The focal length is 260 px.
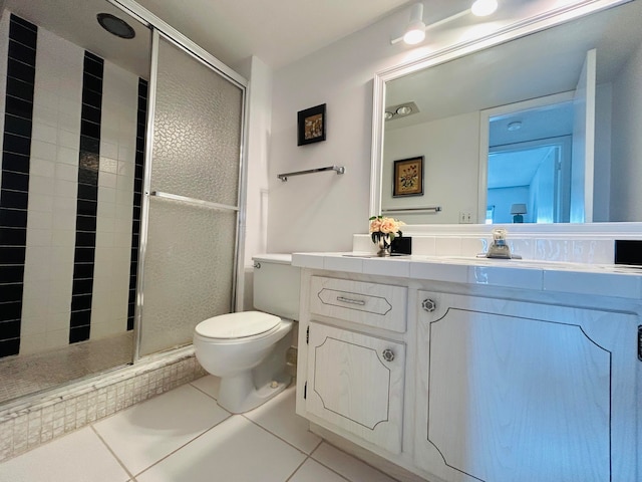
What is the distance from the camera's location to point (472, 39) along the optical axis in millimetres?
1236

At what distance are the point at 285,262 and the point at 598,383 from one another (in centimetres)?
121

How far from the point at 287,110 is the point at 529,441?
2068mm

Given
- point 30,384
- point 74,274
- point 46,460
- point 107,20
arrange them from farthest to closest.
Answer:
point 74,274
point 107,20
point 30,384
point 46,460

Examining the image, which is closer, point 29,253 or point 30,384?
point 30,384

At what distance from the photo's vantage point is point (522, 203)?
3.65 ft

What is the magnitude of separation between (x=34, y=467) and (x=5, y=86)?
1954mm

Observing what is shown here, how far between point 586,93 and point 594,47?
19 centimetres

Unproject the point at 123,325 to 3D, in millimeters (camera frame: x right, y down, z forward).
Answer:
(-1537, 661, 2008)

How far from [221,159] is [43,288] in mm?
1402

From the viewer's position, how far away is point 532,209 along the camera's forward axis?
1095 millimetres

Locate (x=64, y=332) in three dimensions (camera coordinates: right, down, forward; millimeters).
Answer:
(-1719, 615, 1727)

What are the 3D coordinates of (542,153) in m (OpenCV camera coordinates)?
(0.93, -0.37, 1.08)

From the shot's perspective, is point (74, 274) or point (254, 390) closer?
point (254, 390)

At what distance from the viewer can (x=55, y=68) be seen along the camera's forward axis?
5.43ft

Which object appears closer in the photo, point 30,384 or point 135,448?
point 135,448

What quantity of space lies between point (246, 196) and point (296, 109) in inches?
28.2

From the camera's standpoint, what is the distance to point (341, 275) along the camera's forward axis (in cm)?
95

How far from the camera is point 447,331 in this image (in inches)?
29.2

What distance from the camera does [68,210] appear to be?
1.74 metres

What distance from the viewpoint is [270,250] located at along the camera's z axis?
1.95 m

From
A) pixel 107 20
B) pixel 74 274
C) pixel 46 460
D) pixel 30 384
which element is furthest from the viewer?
pixel 74 274

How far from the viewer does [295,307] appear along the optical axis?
143cm
